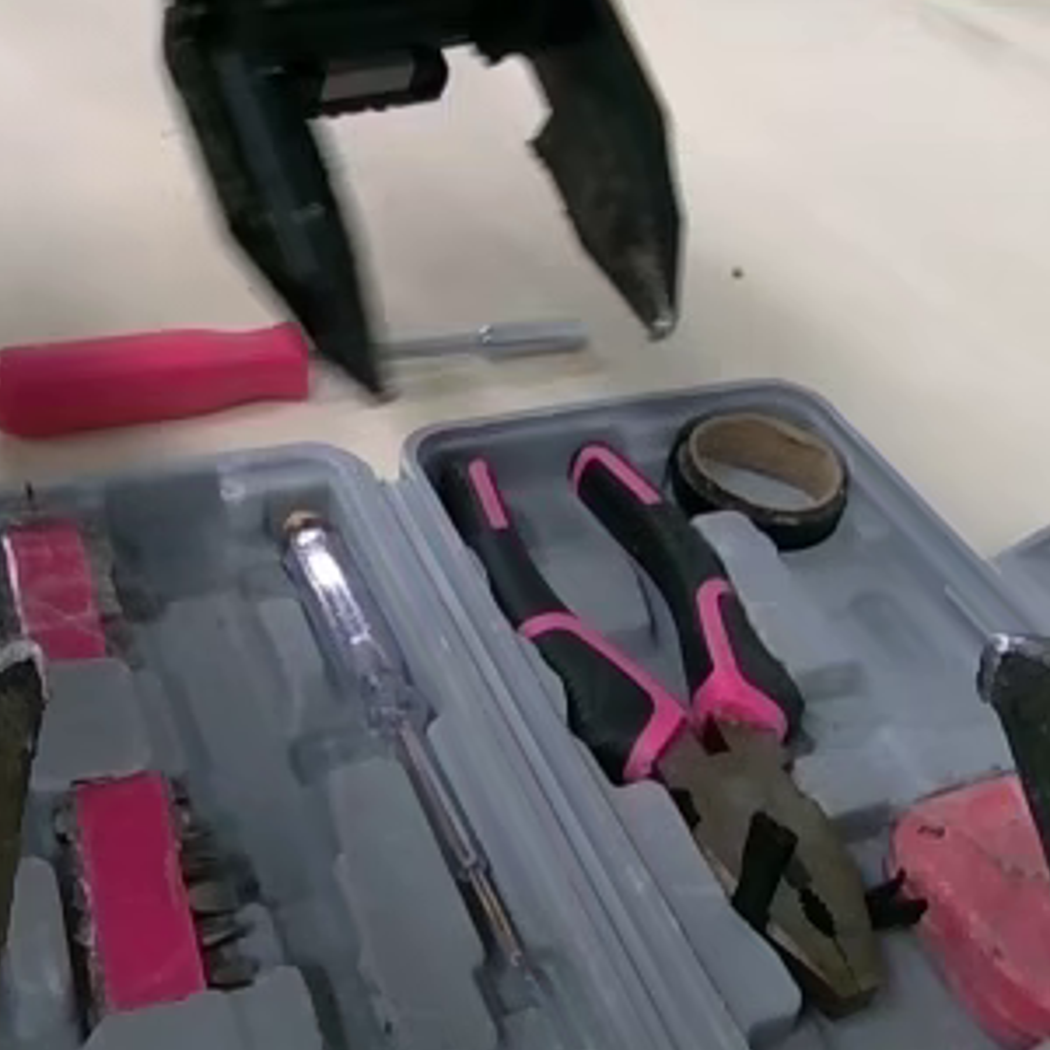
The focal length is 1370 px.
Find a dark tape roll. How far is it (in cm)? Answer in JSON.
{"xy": [740, 442], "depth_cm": 33.9}
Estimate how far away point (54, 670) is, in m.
0.27
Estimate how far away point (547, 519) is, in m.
0.33
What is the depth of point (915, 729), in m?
0.28
